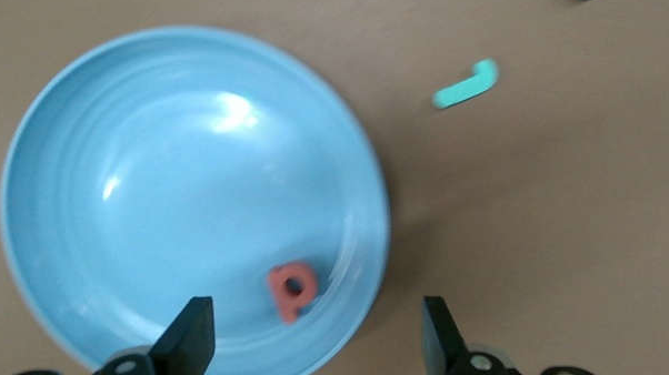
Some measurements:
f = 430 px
> Which way, and how far, should the hand shift sideways to be centered on the blue plate at column 187, row 161?
[A] left: 74 mm [B] right: 74 mm
A
> In the direction the fingers point, how far is the blue plate at column 187, row 161 ahead of the jaws?
[A] 72 mm [B] 121 mm [C] 42 mm
A
